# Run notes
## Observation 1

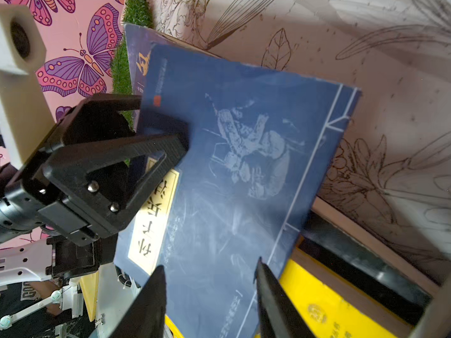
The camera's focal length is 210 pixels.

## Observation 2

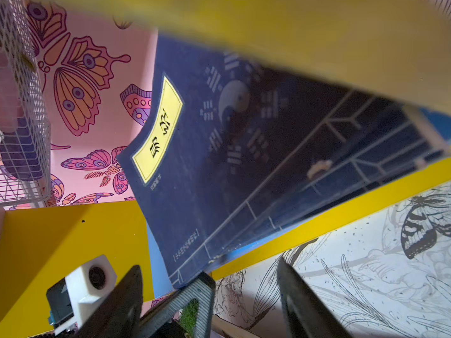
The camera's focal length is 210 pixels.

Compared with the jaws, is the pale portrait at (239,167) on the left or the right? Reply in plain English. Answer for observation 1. To bring the tool in line with the pale portrait at (239,167), nudge it right.
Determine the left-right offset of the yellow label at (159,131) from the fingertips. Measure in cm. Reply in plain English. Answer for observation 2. Lining my fingers up with the yellow label at (159,131) takes a sideways move of 4 cm to the left.
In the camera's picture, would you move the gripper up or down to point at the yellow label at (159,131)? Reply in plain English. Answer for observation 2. In my own camera frame, to point at the yellow label at (159,131) I have to go up.
